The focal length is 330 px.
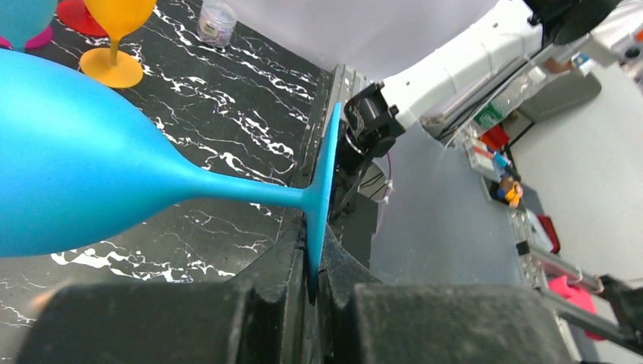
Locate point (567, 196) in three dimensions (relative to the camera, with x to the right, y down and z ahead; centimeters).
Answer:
(176.1, 7.5, 226.2)

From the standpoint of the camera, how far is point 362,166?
51.9cm

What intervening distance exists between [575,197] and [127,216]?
110.08 inches

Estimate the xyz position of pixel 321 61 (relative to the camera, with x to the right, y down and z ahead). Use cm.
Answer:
(1.4, -27.5, 72.9)

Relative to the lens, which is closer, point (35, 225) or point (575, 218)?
point (35, 225)

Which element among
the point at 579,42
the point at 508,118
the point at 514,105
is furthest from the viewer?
the point at 508,118

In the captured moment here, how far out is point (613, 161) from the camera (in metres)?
2.100

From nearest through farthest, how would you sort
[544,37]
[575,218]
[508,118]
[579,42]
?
[544,37] → [579,42] → [575,218] → [508,118]

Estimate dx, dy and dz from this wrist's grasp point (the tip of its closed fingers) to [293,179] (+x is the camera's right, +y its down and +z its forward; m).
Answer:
(-0.031, -0.027, 0.358)

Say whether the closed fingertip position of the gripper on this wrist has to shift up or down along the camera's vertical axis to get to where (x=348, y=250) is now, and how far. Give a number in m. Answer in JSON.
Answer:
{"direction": "down", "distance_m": 0.079}

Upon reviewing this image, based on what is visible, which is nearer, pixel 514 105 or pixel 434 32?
pixel 434 32

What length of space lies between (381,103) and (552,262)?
580 mm

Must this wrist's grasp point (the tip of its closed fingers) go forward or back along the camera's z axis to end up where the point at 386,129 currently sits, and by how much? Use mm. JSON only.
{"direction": "forward", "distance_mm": 315}

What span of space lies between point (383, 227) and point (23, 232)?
19.49 inches

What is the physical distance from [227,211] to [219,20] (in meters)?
0.338

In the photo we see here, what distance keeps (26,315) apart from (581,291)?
3.193ft

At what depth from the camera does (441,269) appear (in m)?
0.568

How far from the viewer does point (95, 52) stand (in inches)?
17.58

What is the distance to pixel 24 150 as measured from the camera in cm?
9.5

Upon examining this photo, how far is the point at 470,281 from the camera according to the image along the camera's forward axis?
1.927 feet

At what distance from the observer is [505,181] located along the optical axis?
809 mm

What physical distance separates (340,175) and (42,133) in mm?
439

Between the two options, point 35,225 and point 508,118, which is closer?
point 35,225

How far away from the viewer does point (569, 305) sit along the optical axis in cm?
65.5

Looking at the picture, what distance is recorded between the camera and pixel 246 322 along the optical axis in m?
0.037

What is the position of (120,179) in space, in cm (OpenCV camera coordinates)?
(-6.5, -0.2, 10.9)

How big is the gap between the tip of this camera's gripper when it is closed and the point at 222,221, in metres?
0.288
